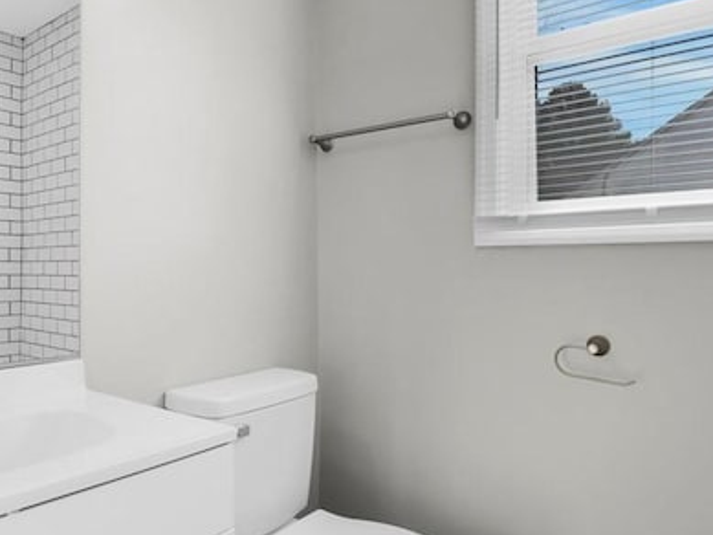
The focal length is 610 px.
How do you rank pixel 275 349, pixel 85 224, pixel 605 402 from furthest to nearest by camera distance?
pixel 275 349 > pixel 605 402 > pixel 85 224

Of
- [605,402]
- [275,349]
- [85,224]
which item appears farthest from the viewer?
[275,349]

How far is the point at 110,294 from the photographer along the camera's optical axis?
1.37 metres

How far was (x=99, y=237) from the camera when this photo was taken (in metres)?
1.34

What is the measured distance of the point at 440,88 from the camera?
178cm

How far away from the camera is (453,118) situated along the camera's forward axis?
5.59ft

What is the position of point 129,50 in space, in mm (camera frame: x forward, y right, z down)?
(1409, -547, -521)

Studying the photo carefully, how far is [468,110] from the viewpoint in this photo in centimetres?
173

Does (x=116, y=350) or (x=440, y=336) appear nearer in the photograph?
(x=116, y=350)

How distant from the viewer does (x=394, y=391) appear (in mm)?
1877

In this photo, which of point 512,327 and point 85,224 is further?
point 512,327

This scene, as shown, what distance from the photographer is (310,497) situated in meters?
2.01

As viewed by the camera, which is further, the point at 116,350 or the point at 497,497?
the point at 497,497

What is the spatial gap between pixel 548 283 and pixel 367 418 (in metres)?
0.71

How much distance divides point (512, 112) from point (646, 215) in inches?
16.9

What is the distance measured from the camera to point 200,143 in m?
1.60

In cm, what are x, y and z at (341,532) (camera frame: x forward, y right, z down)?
(152, -4, 67)

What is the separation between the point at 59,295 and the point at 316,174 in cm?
101

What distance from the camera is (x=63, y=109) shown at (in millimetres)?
1256

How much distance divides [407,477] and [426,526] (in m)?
0.15

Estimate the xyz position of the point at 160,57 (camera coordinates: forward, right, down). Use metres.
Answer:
(1.49, -0.50, -0.53)

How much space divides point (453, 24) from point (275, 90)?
1.82 feet

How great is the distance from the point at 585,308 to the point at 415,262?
0.49 m
